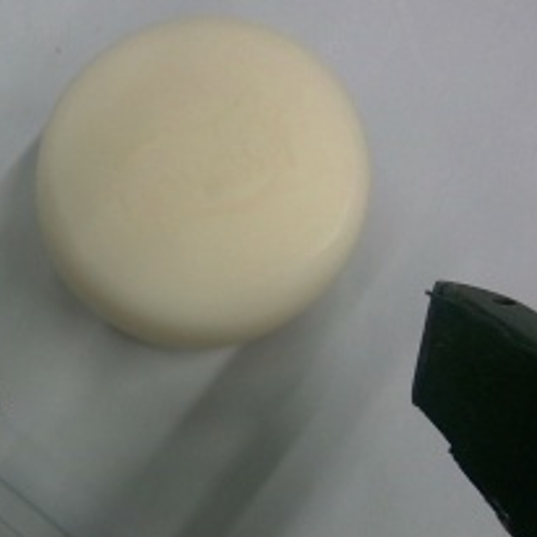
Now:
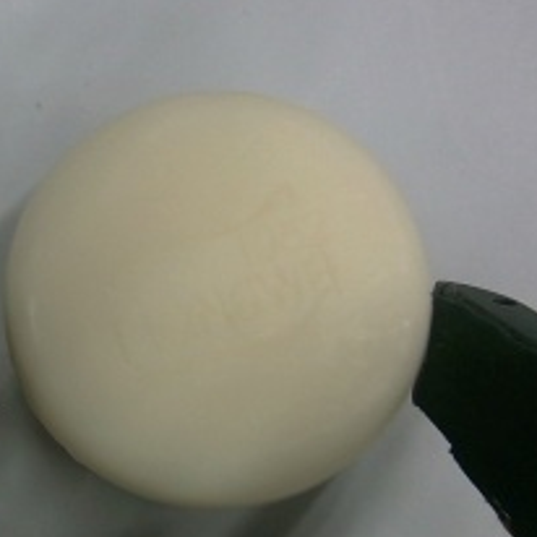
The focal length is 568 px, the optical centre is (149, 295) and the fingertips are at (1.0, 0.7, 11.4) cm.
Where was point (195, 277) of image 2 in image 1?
[181, 158]
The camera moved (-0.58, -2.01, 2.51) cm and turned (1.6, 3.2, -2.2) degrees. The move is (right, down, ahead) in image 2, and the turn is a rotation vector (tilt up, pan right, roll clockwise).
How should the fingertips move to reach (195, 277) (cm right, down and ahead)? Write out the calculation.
Match in image 1: (181, 158)
Lens distortion: small
With the camera's turn undone = (181, 158) rotated by (-1.6, -3.2, 2.2) degrees = (154, 176)
Disparity in y = 176 - 277 = -101 px
Pixels from centre = 176 - 295 = -119 px
Depth = (focal length * move down - pixels from centre * move ahead) / disparity = (568 * (-2.01) - (-119) * 2.51) / (-101) = (-1141.68 - (-298.69)) / (-101) = -842.99 / (-101) = 8.3 cm
Right of the camera = (x - centre x) * depth / focal length = (195 - 149) * 8.3 / 568 = 0.7 cm
Down from the camera = (y - centre y) * depth / focal length = (277 - 295) * 8.3 / 568 = -0.3 cm
Offset = (right, down, depth) - fingertips = (0.7, -0.3, 8.3) - (1.0, 0.7, 11.4) = (-0.3, -1.0, -3.1) cm
Between the fingers? no
